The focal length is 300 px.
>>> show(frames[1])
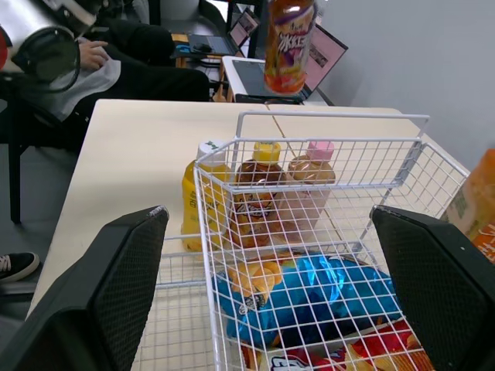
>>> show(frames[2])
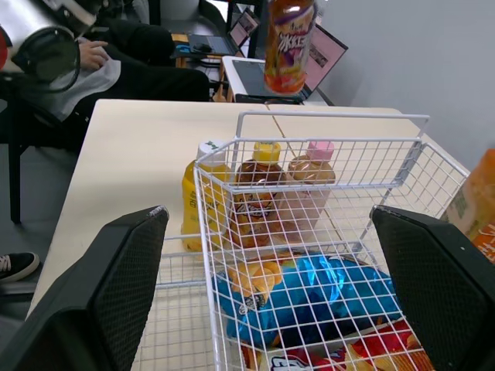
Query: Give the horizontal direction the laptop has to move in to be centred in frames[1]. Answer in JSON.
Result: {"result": "left"}
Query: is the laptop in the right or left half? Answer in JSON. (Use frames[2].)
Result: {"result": "right"}
